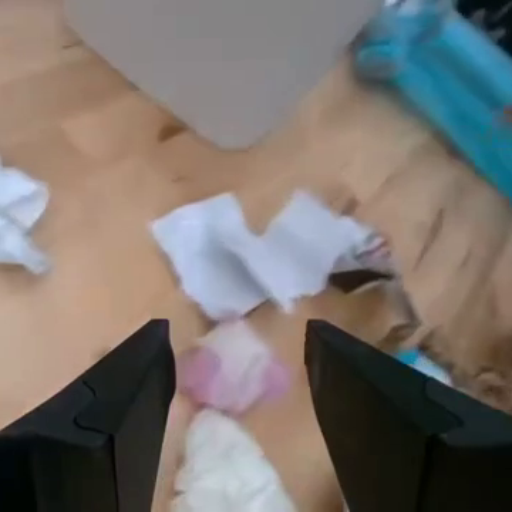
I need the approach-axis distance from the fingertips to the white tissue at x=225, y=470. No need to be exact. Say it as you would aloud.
Eight centimetres

